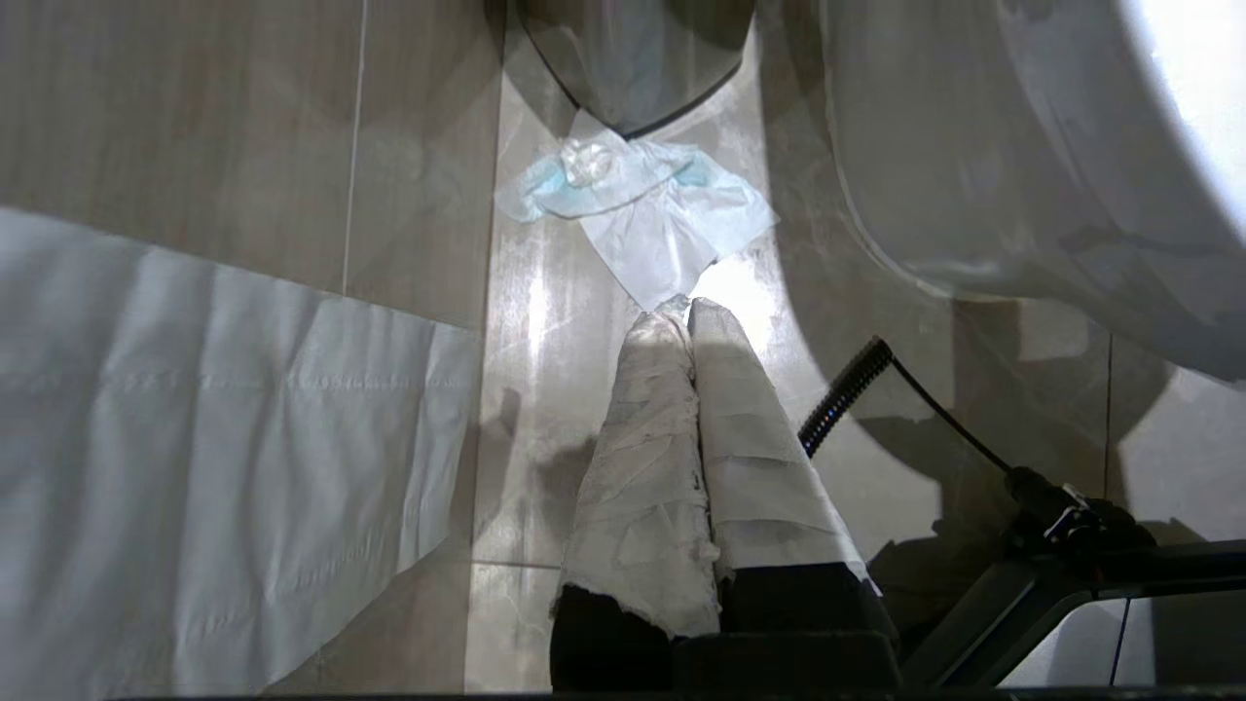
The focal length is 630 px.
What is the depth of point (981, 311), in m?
0.622
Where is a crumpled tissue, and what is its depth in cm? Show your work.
Location: (642, 214)
Endpoints: (602, 259), (682, 145)
Span in the image = sqrt((682 - 602)^2 + (259 - 145)^2) = 139 px
Actual span ≈ 14.1 cm
Distance from the camera = focal length * actual span / span in the image = 630 * 14.1 / 139 = 63.9 cm
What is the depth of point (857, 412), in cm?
62.3
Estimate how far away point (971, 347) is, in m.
0.621
